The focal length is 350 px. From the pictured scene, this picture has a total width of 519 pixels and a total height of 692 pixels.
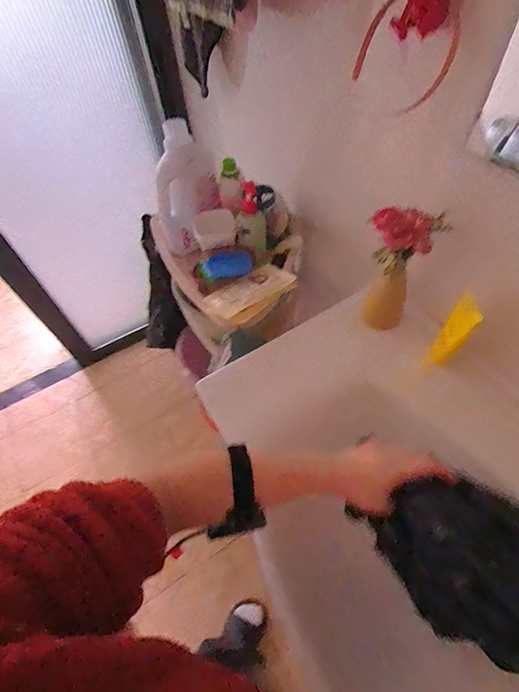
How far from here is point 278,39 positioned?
2.283ft

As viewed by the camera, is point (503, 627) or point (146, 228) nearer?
point (503, 627)

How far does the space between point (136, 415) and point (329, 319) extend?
3.481 feet

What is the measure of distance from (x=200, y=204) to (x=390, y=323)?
475 mm

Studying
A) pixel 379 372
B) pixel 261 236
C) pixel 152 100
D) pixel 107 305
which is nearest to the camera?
pixel 379 372

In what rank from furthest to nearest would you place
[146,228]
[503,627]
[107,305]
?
[107,305] > [146,228] > [503,627]

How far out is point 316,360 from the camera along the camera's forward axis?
651 millimetres

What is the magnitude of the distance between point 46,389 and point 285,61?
150.2cm

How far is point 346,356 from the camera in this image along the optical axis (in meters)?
0.651

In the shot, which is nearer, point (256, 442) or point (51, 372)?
point (256, 442)

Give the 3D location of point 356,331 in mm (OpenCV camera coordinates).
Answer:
(182, -27, 654)

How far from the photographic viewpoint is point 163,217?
82.2 cm

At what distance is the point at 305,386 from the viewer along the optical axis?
64.9cm

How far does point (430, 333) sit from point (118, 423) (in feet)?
4.098

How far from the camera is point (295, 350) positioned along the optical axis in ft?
2.137

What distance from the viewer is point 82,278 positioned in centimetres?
122.5

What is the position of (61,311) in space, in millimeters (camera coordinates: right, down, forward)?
(-795, -140, 1403)

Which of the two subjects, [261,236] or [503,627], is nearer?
[503,627]

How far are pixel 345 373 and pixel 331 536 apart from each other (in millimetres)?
291

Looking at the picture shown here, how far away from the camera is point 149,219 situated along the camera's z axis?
86.9 cm

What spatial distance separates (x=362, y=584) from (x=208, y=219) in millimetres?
763

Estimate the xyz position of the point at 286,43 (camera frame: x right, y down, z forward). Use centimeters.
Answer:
(5.3, -60.6, 69.9)

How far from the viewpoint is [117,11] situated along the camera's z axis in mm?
903
